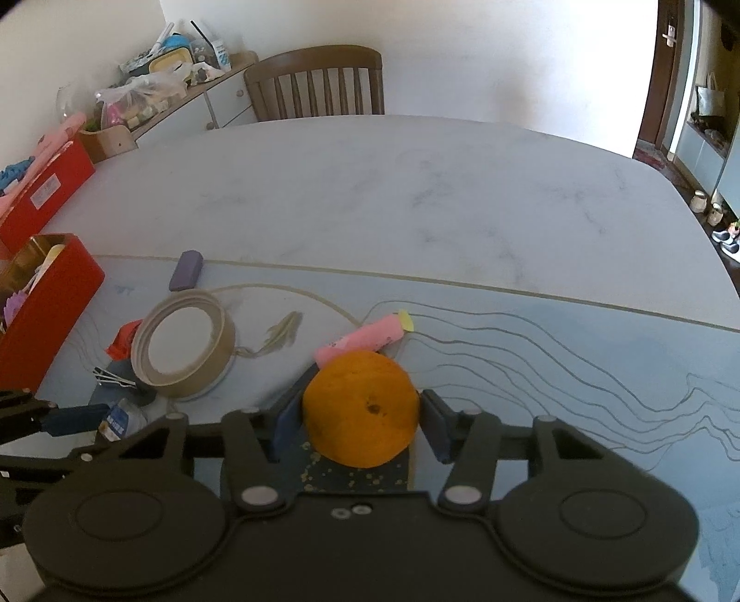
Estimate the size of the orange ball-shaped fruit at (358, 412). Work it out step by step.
Physical size ~ 4.7 cm
Endpoints: (314, 447), (407, 374)
Size in the image = sqrt((407 - 314)**2 + (447 - 374)**2) = 118 px
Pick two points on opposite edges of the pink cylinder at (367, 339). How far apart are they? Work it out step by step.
Physical size ~ 5.3 cm
Endpoints: (316, 362), (401, 325)
Size in the image = sqrt((401 - 316)**2 + (362 - 325)**2) = 93 px
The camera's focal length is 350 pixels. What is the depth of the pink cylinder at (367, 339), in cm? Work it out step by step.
Distance from the camera = focal length * physical size / size in the image = 350 * 5.3 / 93 = 19.9 cm
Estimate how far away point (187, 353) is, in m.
0.197
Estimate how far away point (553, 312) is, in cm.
20.3
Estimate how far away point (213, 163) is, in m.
0.402
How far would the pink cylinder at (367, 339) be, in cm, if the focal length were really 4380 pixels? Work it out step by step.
Distance from the camera = focal length * physical size / size in the image = 4380 * 5.3 / 93 = 249.6 cm
